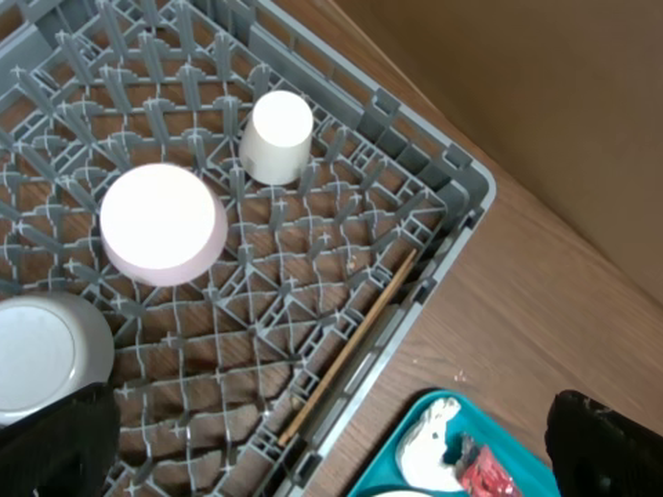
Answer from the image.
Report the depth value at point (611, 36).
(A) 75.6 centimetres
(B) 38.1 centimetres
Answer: (B) 38.1 centimetres
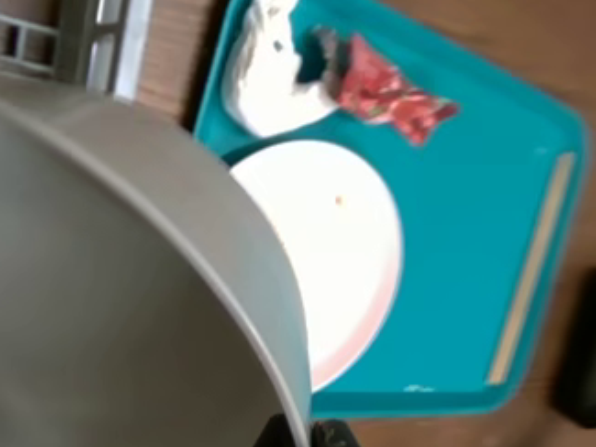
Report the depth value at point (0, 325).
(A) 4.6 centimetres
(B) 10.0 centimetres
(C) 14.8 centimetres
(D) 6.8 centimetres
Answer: (C) 14.8 centimetres
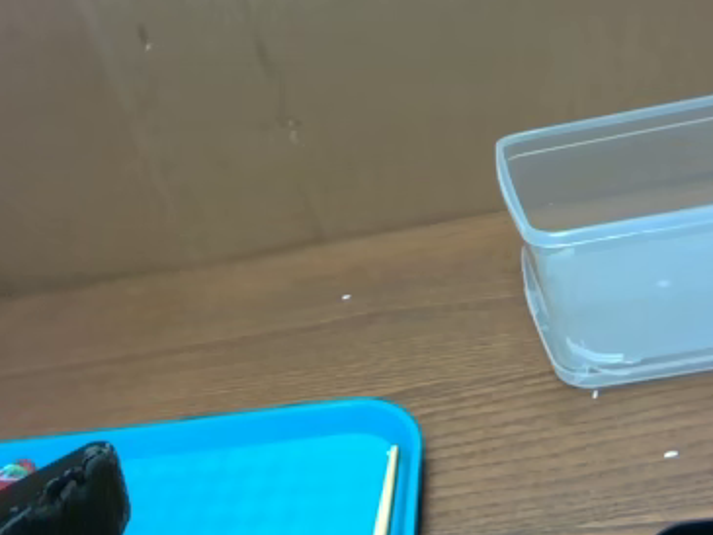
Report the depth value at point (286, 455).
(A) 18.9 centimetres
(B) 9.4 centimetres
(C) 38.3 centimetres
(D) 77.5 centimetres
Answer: (C) 38.3 centimetres
